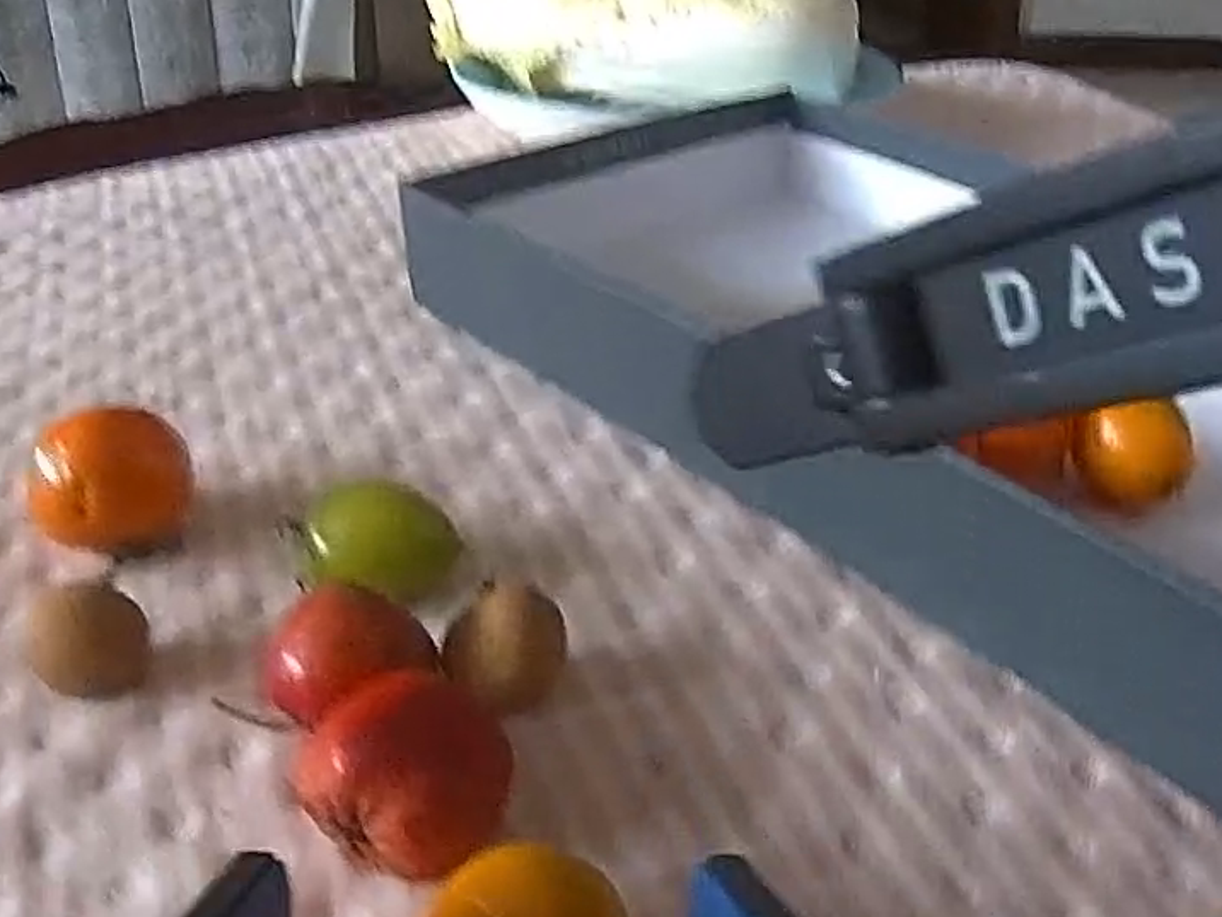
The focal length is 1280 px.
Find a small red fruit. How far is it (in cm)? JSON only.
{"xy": [407, 776], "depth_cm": 20.1}
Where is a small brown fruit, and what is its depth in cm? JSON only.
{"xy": [511, 644], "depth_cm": 23.7}
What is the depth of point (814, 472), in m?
0.274
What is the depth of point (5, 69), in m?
1.591
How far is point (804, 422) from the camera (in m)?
0.164
